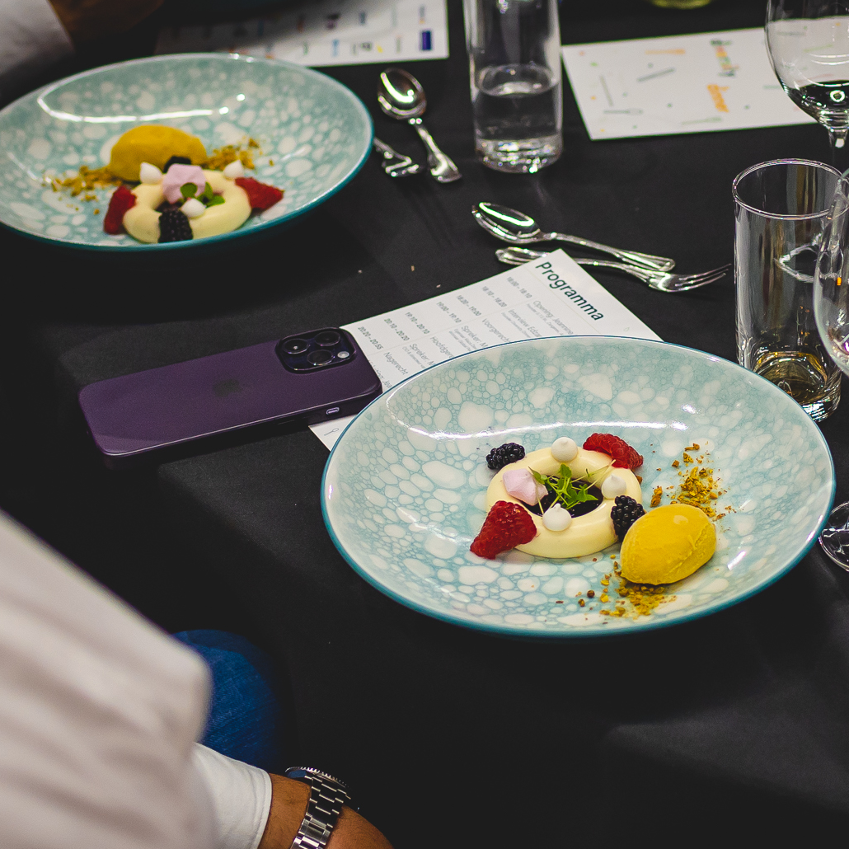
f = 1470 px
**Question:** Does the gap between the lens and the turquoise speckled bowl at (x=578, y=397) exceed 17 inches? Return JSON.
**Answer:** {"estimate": true}

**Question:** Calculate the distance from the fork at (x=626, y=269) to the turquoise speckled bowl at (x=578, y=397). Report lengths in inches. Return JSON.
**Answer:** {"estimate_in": 5.5}

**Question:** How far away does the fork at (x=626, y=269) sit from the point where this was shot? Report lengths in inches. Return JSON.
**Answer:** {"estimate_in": 34.1}

